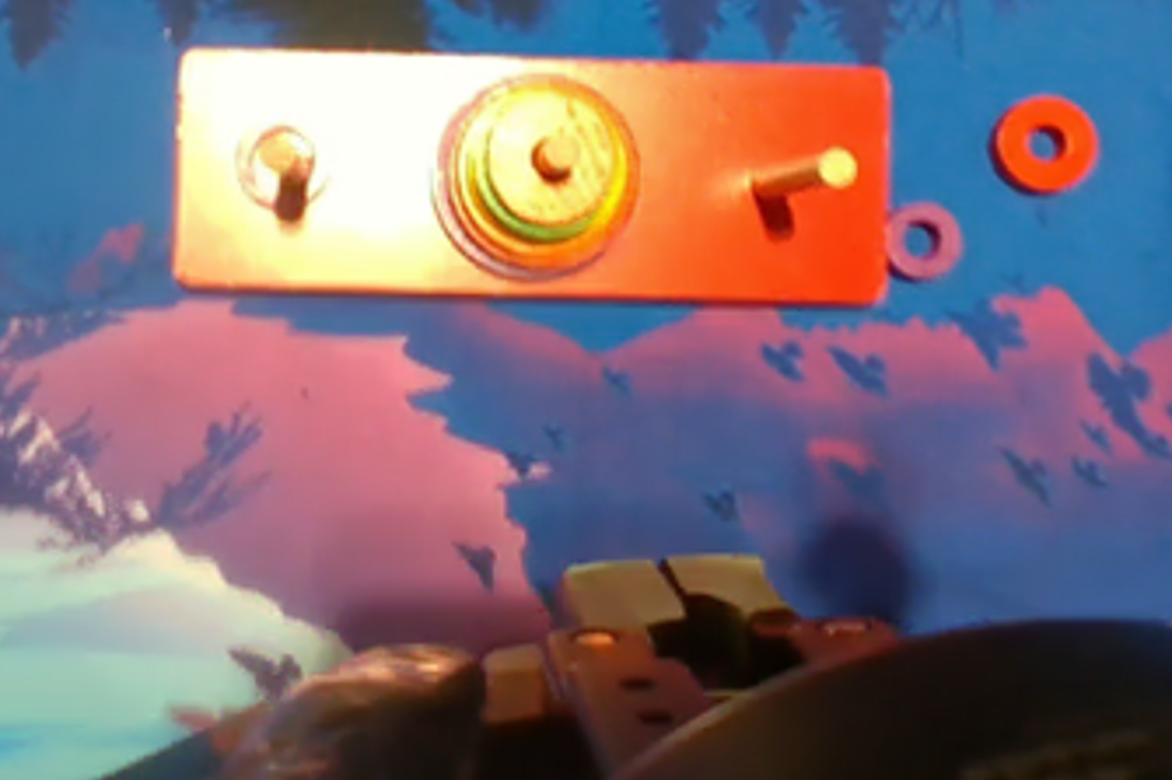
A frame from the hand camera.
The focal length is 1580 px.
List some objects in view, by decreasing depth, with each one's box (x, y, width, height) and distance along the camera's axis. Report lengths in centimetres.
red ring: [994, 94, 105, 98]; 40.3 cm
purple ring: [885, 203, 81, 80]; 40.3 cm
red peg board: [175, 49, 717, 259]; 39.8 cm
green ring: [462, 108, 161, 137]; 36.4 cm

